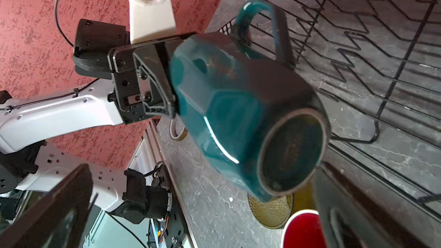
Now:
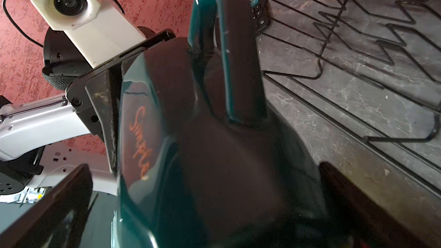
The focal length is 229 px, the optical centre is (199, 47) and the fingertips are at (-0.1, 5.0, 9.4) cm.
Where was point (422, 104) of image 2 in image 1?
[366, 113]
